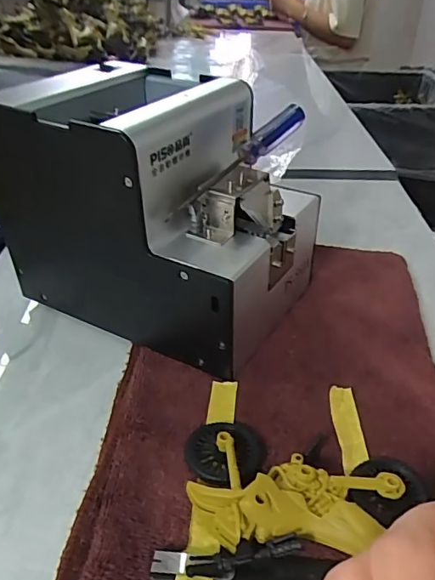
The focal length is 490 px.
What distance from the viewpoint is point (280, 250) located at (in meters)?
0.302

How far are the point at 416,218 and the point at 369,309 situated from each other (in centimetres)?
18.8

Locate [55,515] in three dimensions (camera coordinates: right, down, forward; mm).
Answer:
(-80, 112, 238)

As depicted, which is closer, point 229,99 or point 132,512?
point 132,512

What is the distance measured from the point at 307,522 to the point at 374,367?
0.124 m

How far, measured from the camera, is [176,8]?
1.372m

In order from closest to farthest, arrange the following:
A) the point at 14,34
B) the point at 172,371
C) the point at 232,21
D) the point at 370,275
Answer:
the point at 172,371
the point at 370,275
the point at 14,34
the point at 232,21

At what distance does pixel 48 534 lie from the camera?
0.755ft

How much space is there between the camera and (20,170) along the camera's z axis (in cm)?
31.5

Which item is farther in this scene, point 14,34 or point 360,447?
point 14,34

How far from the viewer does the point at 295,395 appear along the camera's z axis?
28.9cm

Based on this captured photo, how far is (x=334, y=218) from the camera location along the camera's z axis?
48.4 centimetres

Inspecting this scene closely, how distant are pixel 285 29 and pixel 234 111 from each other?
52.00 inches

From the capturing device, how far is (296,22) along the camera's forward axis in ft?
4.790

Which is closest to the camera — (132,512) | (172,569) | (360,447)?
(172,569)

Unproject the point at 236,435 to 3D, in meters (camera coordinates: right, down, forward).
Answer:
(0.010, 0.078, 0.258)

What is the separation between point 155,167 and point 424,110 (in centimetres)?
113.7

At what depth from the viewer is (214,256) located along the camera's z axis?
0.281 meters

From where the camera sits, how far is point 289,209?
354mm

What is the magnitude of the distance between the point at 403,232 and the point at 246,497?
1.124 feet

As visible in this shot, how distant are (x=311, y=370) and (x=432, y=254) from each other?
20.9 cm

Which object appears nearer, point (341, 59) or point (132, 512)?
point (132, 512)

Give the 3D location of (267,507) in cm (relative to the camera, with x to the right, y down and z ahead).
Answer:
(2.2, 9.7, 21.1)
